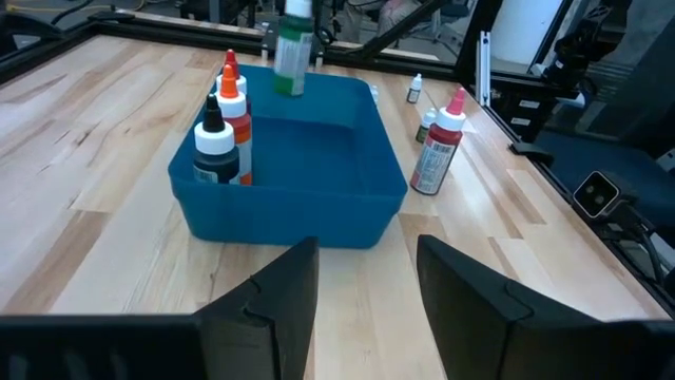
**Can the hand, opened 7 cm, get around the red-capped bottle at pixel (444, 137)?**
yes

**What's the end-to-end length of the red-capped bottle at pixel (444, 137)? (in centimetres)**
around 11.8 cm

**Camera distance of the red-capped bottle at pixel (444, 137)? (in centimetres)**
35.1 cm from the camera.

